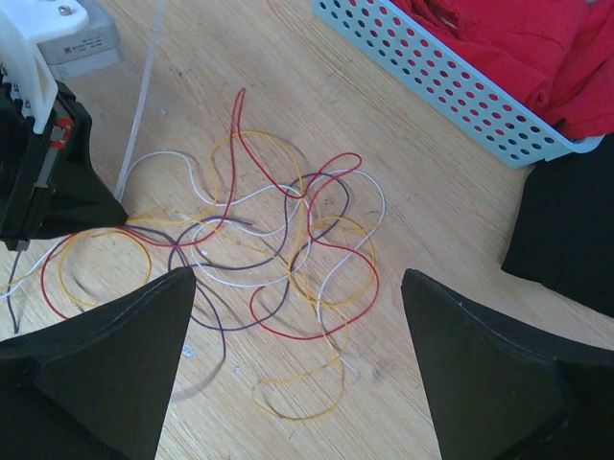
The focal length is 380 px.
Distance of the basket @ [508, 129] from the lens?
[1] 0.333 m
[2] 0.688 m
Answer:
1
How far must I translate sideways so my jaws align with the basket @ [508, 129]?
[1] right by 0.183 m
[2] left by 0.183 m
Answer:
1
